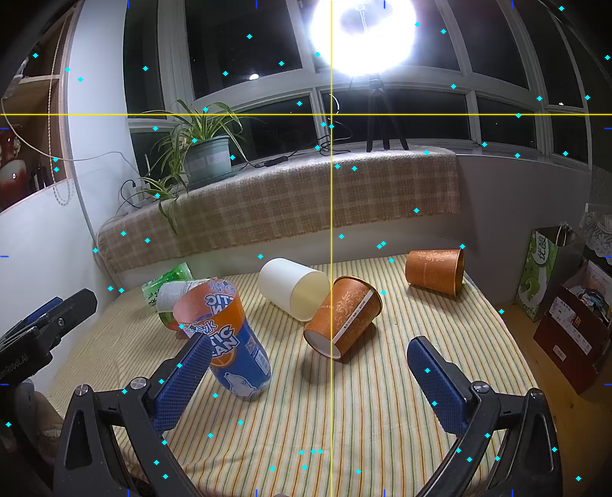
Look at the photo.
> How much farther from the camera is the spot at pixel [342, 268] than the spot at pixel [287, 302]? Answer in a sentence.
The spot at pixel [342, 268] is farther by 0.145 m.
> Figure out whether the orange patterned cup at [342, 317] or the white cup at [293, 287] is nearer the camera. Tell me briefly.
Should be the orange patterned cup.
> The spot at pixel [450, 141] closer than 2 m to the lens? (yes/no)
Yes
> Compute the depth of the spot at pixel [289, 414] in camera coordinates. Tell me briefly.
Estimated at 0.208 m.
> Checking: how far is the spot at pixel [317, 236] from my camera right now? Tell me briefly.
Roughly 0.472 m from the viewpoint.
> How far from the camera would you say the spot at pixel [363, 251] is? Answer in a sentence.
It's 0.481 m away.
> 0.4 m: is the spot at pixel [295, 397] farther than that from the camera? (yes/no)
No
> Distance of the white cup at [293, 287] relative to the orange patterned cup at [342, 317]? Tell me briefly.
Just about 0.080 m.
